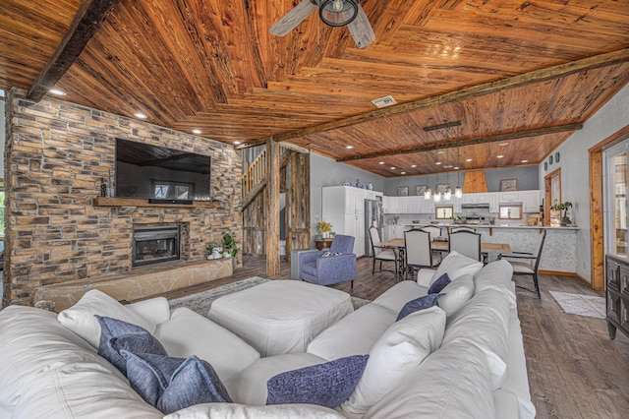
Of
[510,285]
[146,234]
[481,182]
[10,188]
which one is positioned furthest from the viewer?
[481,182]

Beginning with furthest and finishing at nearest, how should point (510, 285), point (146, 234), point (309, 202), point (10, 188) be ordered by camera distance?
point (309, 202) → point (146, 234) → point (10, 188) → point (510, 285)

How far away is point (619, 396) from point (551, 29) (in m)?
2.81

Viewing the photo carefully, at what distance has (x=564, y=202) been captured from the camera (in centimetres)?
554

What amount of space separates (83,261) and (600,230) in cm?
762

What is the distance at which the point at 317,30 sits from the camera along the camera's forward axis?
2199 mm

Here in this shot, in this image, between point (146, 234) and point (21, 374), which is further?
point (146, 234)

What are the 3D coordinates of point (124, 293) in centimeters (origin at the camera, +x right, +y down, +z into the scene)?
(-267, 118, 377)

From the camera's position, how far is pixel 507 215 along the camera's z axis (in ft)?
26.7

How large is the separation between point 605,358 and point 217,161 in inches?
237

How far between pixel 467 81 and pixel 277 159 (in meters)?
3.42

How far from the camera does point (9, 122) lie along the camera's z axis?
3279 millimetres

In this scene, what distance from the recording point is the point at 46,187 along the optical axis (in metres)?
3.47

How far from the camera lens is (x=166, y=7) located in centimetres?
194

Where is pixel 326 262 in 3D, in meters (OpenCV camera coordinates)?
(0.18, 0.78, 3.97)

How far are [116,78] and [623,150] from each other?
6.26 m

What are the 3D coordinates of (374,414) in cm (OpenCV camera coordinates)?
(18, 61, 79)

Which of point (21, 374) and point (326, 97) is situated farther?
point (326, 97)

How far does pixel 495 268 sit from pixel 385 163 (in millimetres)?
5949

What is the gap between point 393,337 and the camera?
1.10 m

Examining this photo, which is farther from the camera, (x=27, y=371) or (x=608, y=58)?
(x=608, y=58)

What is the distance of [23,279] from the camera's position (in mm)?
3289

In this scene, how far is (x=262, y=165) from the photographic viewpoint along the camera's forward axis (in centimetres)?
741
